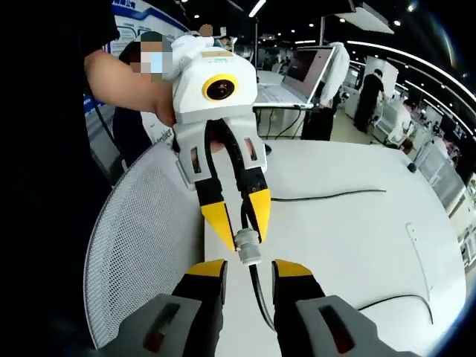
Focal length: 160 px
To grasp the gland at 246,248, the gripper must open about 0.7 inches.
